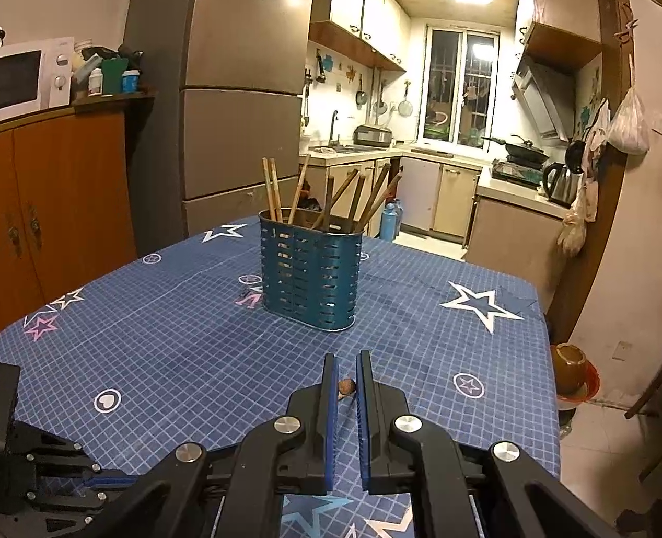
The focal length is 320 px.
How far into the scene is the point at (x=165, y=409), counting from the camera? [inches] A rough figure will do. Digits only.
11
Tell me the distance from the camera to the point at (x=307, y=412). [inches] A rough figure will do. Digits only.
3
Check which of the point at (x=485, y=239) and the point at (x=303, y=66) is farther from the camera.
point at (x=485, y=239)
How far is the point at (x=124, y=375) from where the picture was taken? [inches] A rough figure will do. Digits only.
12
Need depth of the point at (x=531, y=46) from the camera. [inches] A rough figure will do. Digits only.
48
